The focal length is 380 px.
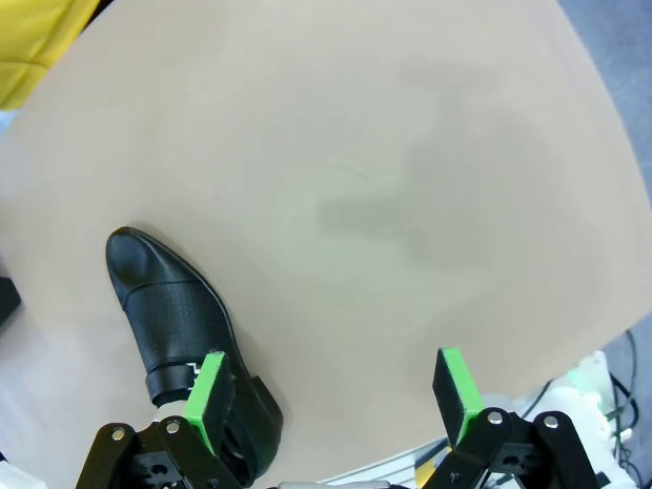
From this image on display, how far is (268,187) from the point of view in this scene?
33.5 centimetres

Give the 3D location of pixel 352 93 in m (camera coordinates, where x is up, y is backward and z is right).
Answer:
(0.129, -0.308, 0.023)

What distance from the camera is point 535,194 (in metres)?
0.306

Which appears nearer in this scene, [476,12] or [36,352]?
[476,12]

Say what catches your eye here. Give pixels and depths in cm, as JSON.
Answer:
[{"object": "shoe", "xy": [170, 307], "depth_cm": 32.4}]

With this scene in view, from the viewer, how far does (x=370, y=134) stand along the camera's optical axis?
31.4 cm

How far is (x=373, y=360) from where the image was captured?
0.360m

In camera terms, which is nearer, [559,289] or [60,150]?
[559,289]

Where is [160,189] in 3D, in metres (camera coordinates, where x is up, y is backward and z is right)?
(0.054, -0.348, -0.162)

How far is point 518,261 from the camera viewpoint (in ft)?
1.055

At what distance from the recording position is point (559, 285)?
32.1cm

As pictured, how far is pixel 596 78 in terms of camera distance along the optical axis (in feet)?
0.892

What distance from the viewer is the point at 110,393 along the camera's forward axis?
419mm

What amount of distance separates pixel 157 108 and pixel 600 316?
495mm

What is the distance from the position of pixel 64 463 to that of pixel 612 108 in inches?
36.71

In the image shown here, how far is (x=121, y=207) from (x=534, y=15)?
448mm

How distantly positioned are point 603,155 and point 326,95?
0.267 meters

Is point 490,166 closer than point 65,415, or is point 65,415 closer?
point 490,166
